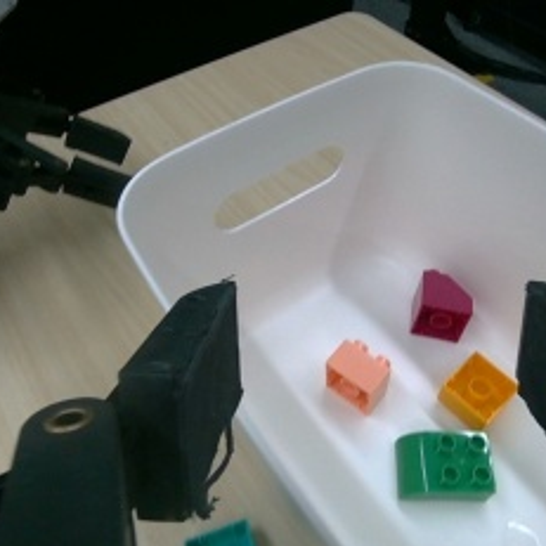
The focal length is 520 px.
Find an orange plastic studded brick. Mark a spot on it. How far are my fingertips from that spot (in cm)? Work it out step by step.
Where the fingertips would meet: pixel (375, 313), depth ~ 11.2 cm
Orange plastic studded brick: pixel (481, 386), depth ~ 29.1 cm
Ahead = object depth - fingertip depth = 29.1 - 11.2 = 17.9 cm
Right of the fingertips ~ 7.4 cm
Down from the fingertips ~ 5.2 cm
Total distance = sqrt(ahead**2 + right**2 + down**2) = sqrt(17.9**2 + 7.4**2 + 5.2**2) = 20.1 cm
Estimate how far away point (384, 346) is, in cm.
32.8
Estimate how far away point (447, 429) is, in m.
0.296
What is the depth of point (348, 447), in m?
0.290
